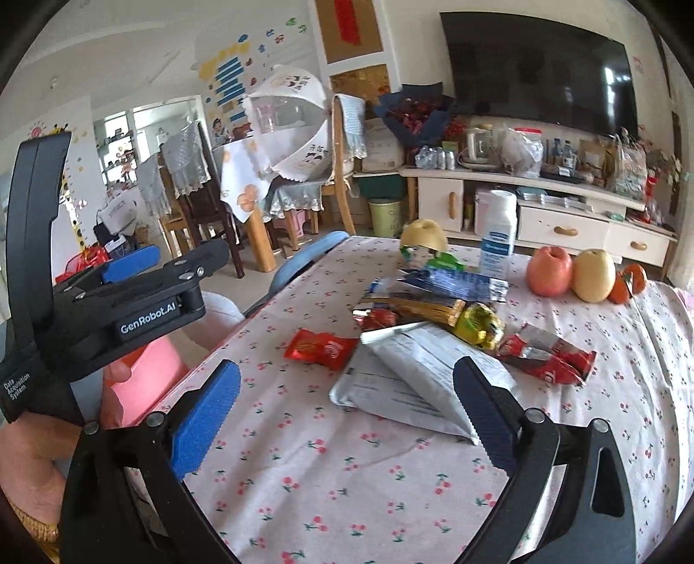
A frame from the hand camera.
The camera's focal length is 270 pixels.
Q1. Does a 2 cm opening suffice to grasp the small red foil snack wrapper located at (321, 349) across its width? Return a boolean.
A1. false

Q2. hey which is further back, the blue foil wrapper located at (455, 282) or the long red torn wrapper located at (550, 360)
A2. the blue foil wrapper

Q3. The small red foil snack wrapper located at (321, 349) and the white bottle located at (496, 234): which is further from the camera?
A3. the white bottle

